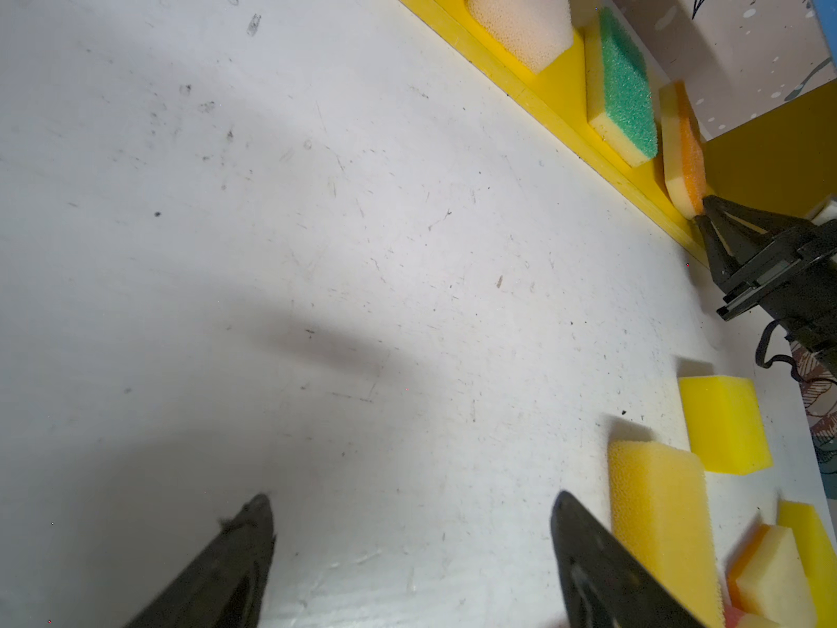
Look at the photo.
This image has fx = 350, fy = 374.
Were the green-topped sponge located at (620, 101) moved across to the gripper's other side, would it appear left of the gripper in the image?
yes

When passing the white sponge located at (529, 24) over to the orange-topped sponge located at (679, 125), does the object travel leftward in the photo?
no

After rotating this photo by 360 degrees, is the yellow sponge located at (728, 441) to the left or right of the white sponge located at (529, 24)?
right

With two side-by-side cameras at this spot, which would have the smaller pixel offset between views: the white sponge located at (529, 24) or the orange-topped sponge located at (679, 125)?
the orange-topped sponge

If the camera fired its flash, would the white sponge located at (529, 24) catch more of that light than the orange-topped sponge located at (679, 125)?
yes

